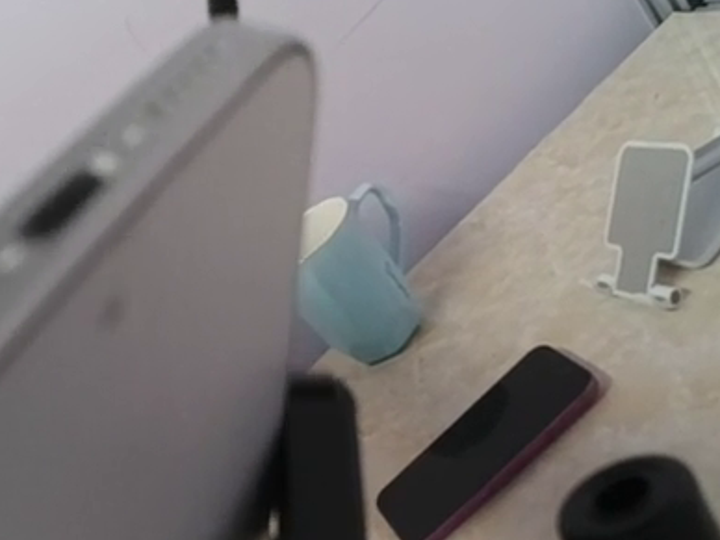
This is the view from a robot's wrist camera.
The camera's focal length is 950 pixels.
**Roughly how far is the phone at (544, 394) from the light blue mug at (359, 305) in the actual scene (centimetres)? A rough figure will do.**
Approx. 18 centimetres

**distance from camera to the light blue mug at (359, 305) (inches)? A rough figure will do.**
Approx. 27 inches

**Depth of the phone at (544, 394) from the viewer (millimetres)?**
Approx. 540 millimetres

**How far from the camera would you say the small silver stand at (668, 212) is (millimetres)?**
Approx. 521 millimetres

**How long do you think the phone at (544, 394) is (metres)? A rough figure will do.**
Approx. 0.15 metres

